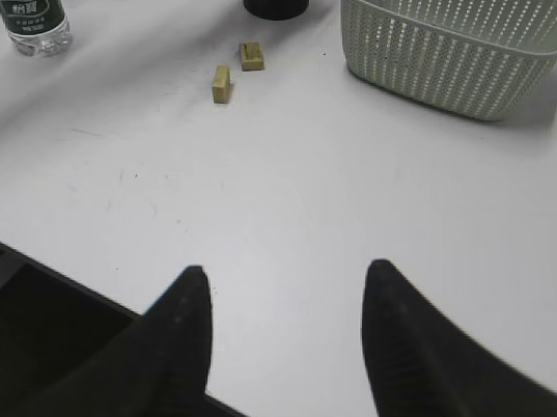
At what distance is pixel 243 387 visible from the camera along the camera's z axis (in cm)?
33.0

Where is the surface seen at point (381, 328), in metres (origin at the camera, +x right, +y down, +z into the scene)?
(0.021, 0.024, 0.104)

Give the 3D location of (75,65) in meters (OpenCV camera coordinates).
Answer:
(-0.204, -0.144, 0.518)

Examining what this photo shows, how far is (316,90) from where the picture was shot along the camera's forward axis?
0.50 meters

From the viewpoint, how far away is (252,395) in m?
0.33

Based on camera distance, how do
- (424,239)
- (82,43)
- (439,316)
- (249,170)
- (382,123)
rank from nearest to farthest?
(439,316), (424,239), (249,170), (382,123), (82,43)

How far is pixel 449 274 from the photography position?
1.243ft

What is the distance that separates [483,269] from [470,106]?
6.46 inches

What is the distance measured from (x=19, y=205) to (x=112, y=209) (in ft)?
0.24

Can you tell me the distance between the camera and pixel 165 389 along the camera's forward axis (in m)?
0.08

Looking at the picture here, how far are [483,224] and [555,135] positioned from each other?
0.458 ft

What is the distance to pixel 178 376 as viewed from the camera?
0.296 feet

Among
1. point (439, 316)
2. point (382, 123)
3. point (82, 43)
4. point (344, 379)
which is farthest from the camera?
point (82, 43)

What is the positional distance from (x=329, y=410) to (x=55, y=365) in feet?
3.06

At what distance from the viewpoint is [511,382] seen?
7.3 centimetres

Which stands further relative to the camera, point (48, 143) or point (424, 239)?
point (48, 143)

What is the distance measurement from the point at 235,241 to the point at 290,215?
50 mm

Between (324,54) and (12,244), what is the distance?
1.133 feet

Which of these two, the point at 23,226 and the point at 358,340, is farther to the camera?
the point at 23,226

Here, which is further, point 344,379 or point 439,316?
point 344,379

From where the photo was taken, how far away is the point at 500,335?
0.35 meters

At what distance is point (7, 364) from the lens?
1087 millimetres

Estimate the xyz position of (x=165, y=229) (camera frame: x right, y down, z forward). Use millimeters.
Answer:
(-88, 16, 401)
